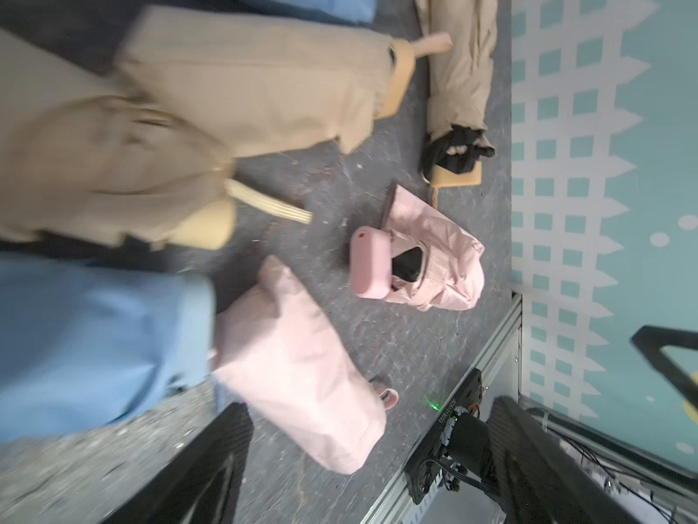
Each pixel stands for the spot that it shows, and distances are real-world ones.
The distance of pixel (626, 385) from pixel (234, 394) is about 26.7 inches.
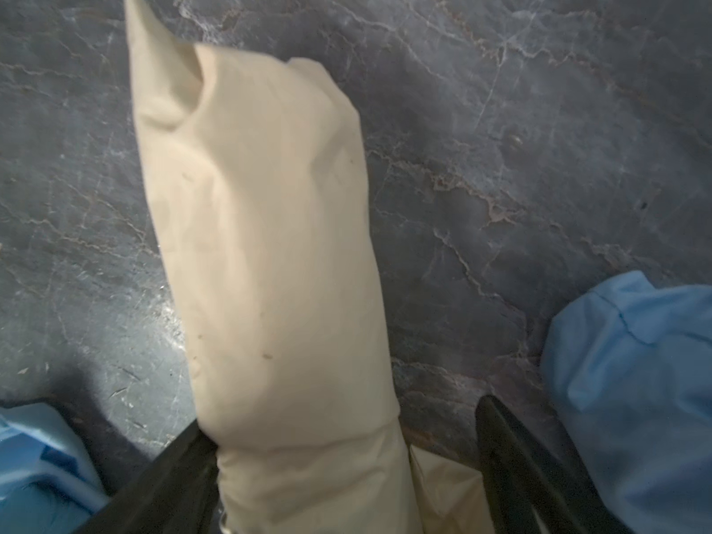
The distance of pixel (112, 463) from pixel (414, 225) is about 7.0 inches.
